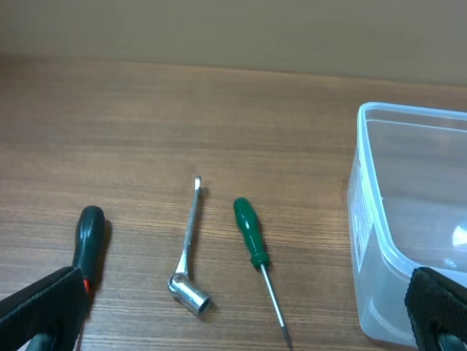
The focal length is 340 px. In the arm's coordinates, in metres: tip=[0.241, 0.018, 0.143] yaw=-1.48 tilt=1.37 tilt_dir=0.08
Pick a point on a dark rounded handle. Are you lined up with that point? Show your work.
Dark rounded handle: at (91, 226)
Spot straight below the gripper: below the picture
Gap right in the picture ≈ -0.122 m
Gap up in the picture ≈ 0.135 m
Picture right, in the arm's axes = (cos(yaw), sin(yaw)) = (cos(-1.48), sin(-1.48)) = (0.091, -0.996)
Picture up, in the arm's axes = (-sin(yaw), cos(yaw)) = (0.996, 0.091)
Move = gap right * picture right + gap up * picture up = -0.122 * (0.091, -0.996) + 0.135 * (0.996, 0.091) = (0.123, 0.134) m
Goal = tip + move = (0.241, 0.018) + (0.123, 0.134) = (0.364, 0.152) m
Length of the move = sqrt(0.123^2 + 0.134^2) = 0.182 m
Lined up (within 0.02 m)? 0.182 >= 0.02, so no
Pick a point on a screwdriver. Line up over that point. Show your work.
Screwdriver: at (245, 213)
Spot straight below the gripper: below the picture
Gap right in the picture ≈ 0.004 m
Gap up in the picture ≈ 0.162 m
Picture right, in the arm's axes = (cos(yaw), sin(yaw)) = (cos(-1.48), sin(-1.48)) = (0.091, -0.996)
Picture up, in the arm's axes = (-sin(yaw), cos(yaw)) = (0.996, 0.091)
Move = gap right * picture right + gap up * picture up = 0.004 * (0.091, -0.996) + 0.162 * (0.996, 0.091) = (0.162, 0.011) m
Goal = tip + move = (0.241, 0.018) + (0.162, 0.011) = (0.403, 0.029) m
Length of the move = sqrt(0.162^2 + 0.011^2) = 0.162 m
Lined up before the move (within 0.02 m)? 0.162 >= 0.02, so no
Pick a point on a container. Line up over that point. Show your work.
Container: at (466, 182)
Spot straight below the gripper: below the picture
Gap right in the picture ≈ 0.223 m
Gap up in the picture ≈ 0.199 m
Picture right, in the arm's axes = (cos(yaw), sin(yaw)) = (cos(-1.48), sin(-1.48)) = (0.091, -0.996)
Picture up, in the arm's axes = (-sin(yaw), cos(yaw)) = (0.996, 0.091)
Move = gap right * picture right + gap up * picture up = 0.223 * (0.091, -0.996) + 0.199 * (0.996, 0.091) = (0.218, -0.204) m
Goal = tip + move = (0.241, 0.018) + (0.218, -0.204) = (0.459, -0.186) m
Length of the move = sqrt(0.218^2 + (-0.204)^2) = 0.299 m
Lined up before the move (within 0.02 m)? 0.299 >= 0.02, so no
